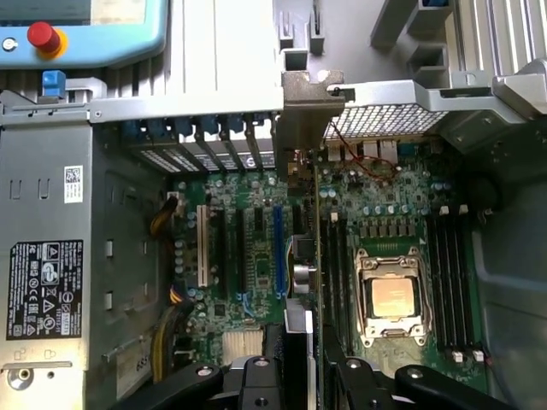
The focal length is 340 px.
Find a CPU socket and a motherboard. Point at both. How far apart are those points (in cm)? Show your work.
CPU socket: at (391, 307), depth: about 34.8 cm
Motherboard: at (397, 258), depth: about 35.6 cm
Offset in the image plane: about 5.0 cm
Depth offset = 35.6 - 34.8 = 0.8 cm
Total distance = sqrt(offset in the image plane^2 + depth offset^2) = sqrt(5.0^2 + 0.8^2) = 5.1 cm
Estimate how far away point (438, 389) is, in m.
0.084
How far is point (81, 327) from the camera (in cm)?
21.9
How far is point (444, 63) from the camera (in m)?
0.360
